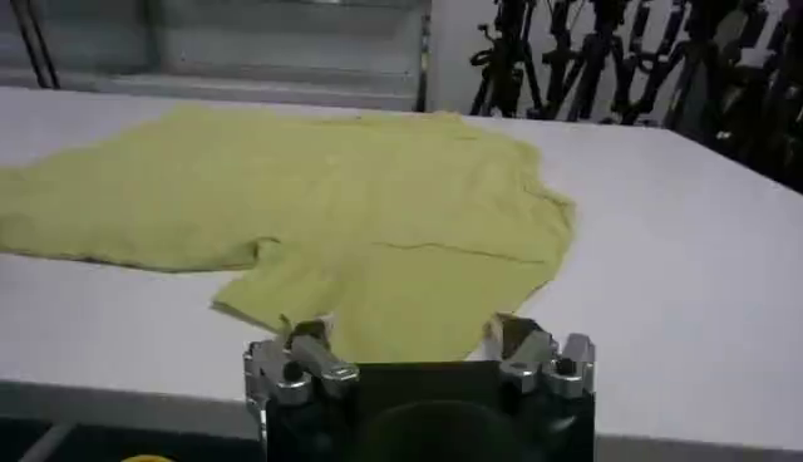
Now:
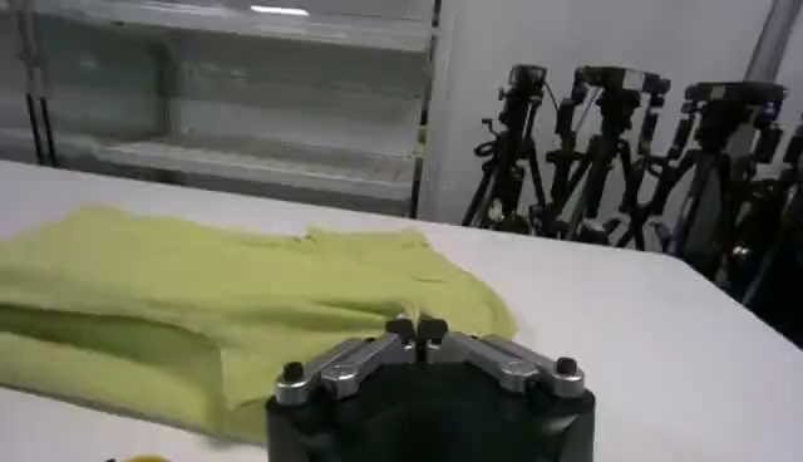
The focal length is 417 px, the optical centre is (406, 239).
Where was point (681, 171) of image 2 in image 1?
[671, 64]
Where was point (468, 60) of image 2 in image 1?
out of view
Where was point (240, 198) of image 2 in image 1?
[272, 108]
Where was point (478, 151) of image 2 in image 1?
[474, 60]
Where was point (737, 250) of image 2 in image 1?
[720, 135]
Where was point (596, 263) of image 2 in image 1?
[599, 137]
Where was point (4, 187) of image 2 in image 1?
[57, 110]
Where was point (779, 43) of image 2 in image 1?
out of view
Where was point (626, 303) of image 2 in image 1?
[628, 161]
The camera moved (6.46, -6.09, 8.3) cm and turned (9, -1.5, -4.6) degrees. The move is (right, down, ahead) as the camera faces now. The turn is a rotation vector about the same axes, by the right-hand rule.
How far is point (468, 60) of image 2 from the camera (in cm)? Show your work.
In image 1: out of view, so can't triangulate
Depth by eye: about 144.8 cm
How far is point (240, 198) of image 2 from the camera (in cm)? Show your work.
In image 1: (272, 108)
Lens distortion: small
Corrected for the turn = (272, 108) rotated by (-9, 1.5, 4.6) degrees = (297, 168)
Shift in x = 297 - 240 = 57 px
Pixels from centre = 297 - 406 = -109 px
Depth = (focal length * move right - pixels from centre * move ahead) / shift = (417 * 6.46 - (-109) * 8.3) / 57 = (2693.82 - (-904.7)) / 57 = 3598.52 / 57 = 63.1 cm
